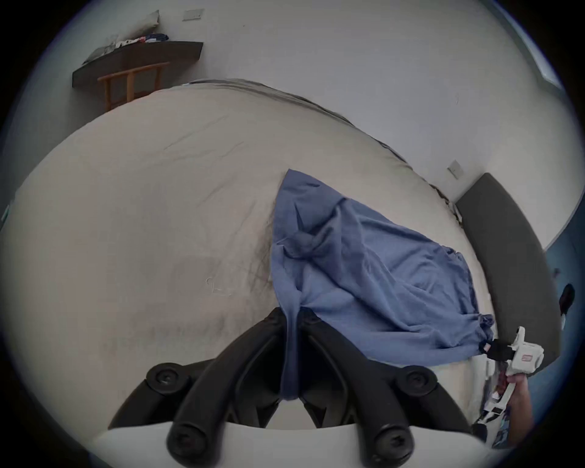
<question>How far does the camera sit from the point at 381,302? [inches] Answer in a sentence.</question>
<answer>Seen from the camera, the point at 381,302 lies at a depth of 7.2 inches.</answer>
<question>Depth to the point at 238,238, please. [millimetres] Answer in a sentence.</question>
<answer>The depth of the point at 238,238 is 185 millimetres.</answer>
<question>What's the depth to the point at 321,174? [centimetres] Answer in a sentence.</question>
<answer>Measured from the camera, the point at 321,174 is 33.7 centimetres away.</answer>
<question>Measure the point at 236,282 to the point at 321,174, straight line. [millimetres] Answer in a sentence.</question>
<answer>The distance separating the point at 236,282 and the point at 321,174 is roughly 271 millimetres.</answer>
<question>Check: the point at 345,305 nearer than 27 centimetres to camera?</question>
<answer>yes</answer>
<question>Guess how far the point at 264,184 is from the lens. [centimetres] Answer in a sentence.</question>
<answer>The estimated depth of the point at 264,184 from the camera is 25.2 centimetres.</answer>
